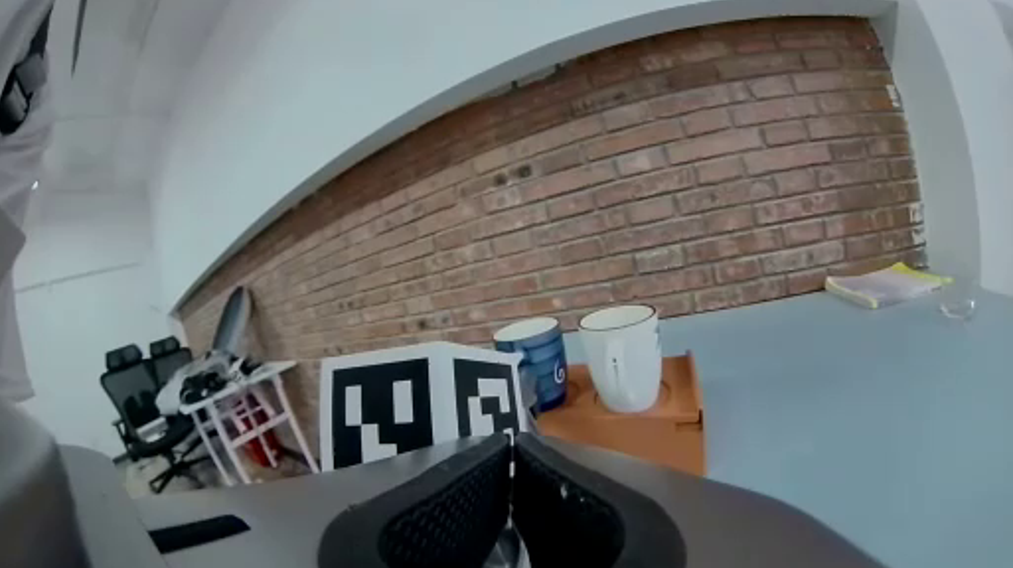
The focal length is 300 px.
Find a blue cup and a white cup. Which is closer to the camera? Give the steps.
Blue cup: pixel (534, 338), depth: about 30.3 cm
White cup: pixel (619, 338), depth: about 25.1 cm
Depths: 25.1 < 30.3
Closer to the camera: white cup
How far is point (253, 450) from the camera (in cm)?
161.3
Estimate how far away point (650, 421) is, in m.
0.248
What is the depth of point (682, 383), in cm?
28.5
